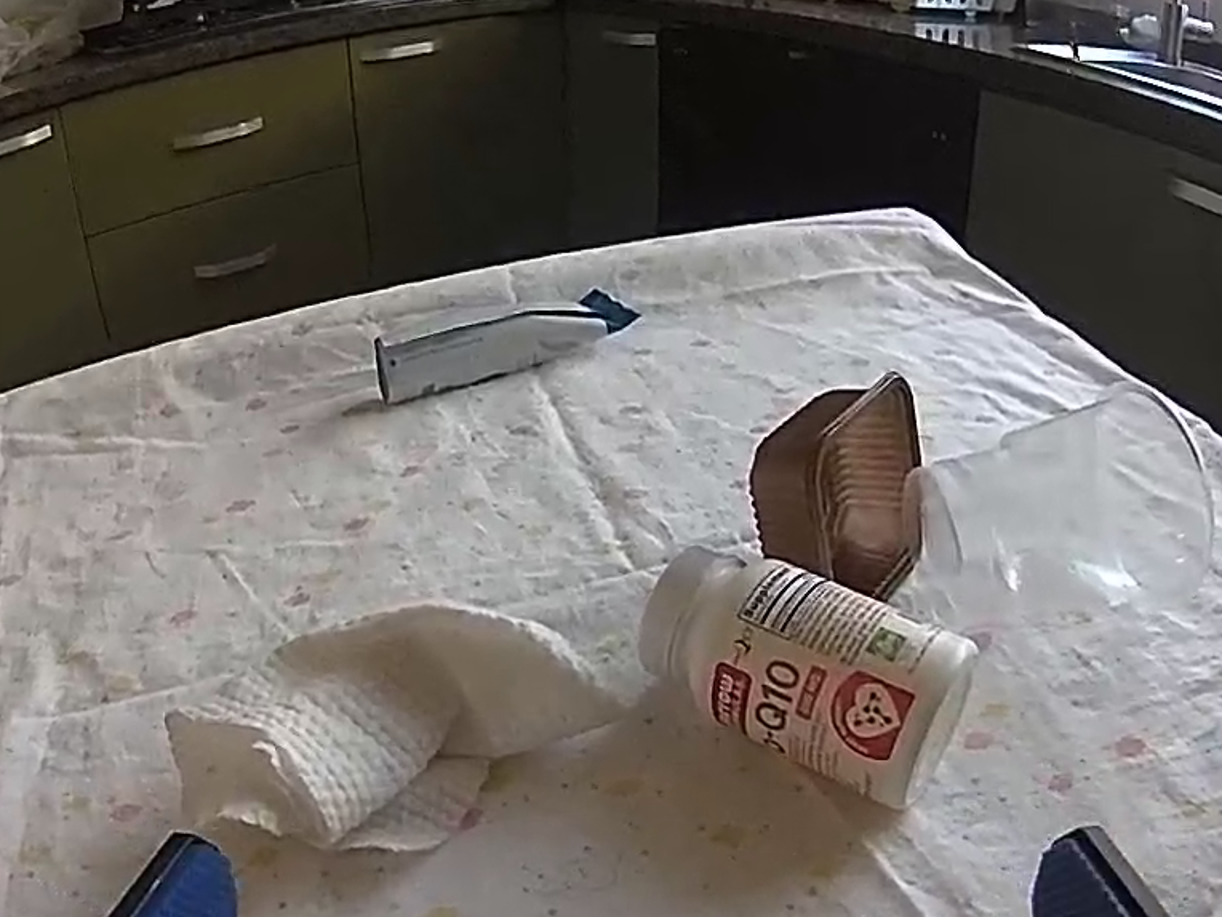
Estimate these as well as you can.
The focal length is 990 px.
1. Which is horizontally closer to the right edge of the image, the grey-blue wrapper or the white pill bottle located at (818,679)?
A: the white pill bottle B: the grey-blue wrapper
A
2. Compared with the spot now at the image centre, does the brown tray located at (842,476) slip out of the picture earlier or later when the camera turns left?
A: earlier B: later
A
3. If the white pill bottle located at (818,679) were shoved straight away from the grey-blue wrapper, which way would it slide in the camera's view, right or left?
A: left B: right
B
4. Hit the brown tray located at (842,476) from its right side, as seen in the image: would it move toward the picture's middle?
A: no B: yes
B
